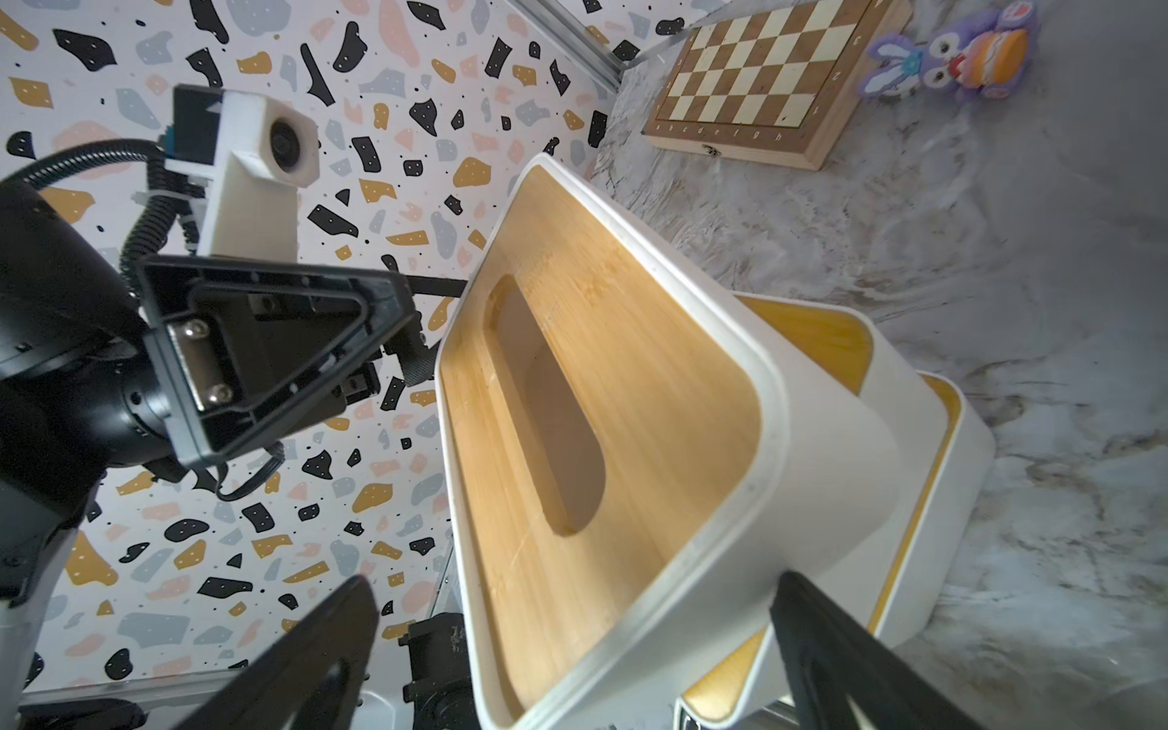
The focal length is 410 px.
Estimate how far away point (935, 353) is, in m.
0.253
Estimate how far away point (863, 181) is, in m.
0.312
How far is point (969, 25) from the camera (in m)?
0.255
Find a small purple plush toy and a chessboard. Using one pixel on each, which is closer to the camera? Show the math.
Small purple plush toy: pixel (975, 59), depth ≈ 24.2 cm
Chessboard: pixel (760, 97), depth ≈ 37.4 cm
Depths: 24.2 < 37.4
Closer to the camera: small purple plush toy
